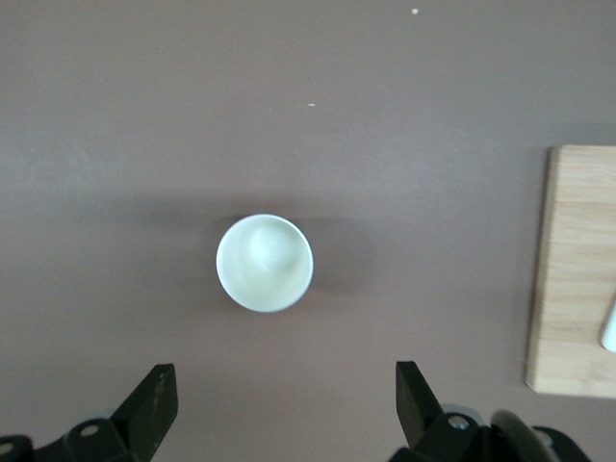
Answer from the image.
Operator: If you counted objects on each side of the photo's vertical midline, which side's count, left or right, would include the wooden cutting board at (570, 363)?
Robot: right
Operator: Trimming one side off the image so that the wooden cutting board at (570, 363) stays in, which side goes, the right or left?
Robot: left
